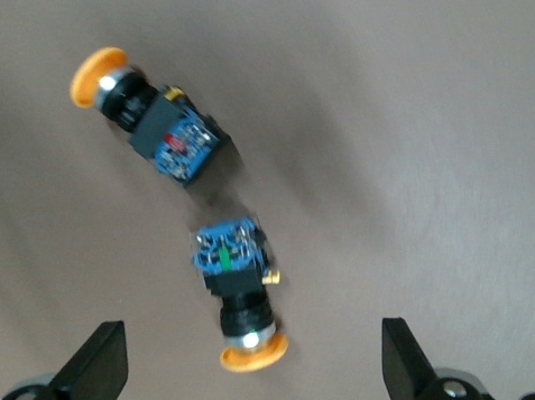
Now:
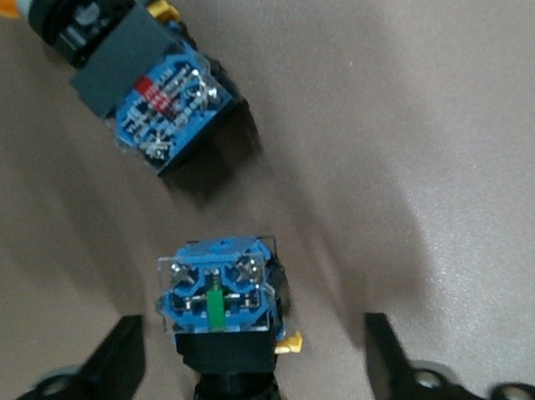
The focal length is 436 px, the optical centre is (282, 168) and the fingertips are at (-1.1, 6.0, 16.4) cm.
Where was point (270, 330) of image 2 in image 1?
[257, 268]
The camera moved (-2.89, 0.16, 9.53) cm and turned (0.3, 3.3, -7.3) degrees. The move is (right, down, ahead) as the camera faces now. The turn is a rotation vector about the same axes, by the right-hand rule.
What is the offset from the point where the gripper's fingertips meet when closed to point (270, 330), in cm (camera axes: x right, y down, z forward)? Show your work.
In image 1: (257, 268)
Lens distortion: small
With the camera's turn undone = (257, 268) rotated by (-0.3, -3.3, 7.3) degrees = (219, 265)
Shift in y = 265 - 330 = -65 px
Pixels from centre = 265 - 168 = 97 px
Depth = (focal length · move down - pixels from centre · move ahead) / shift = (436 · 0.16 - 97 · 9.53) / (-65) = (69.76 - 924.41) / (-65) = -854.65 / (-65) = 13.1 cm
Right of the camera = (x - centre x) · depth / focal length = (270 - 282) · 13.1 / 436 = -0.4 cm
Down from the camera = (y - centre y) · depth / focal length = (330 - 168) · 13.1 / 436 = 4.9 cm
From the fingertips = (right, down, depth) - fingertips = (-0.4, 4.9, 13.1) - (-1.1, 6.0, 16.4) = (0.7, -1.1, -3.3) cm
Would the fingertips close on that exact spot? maybe
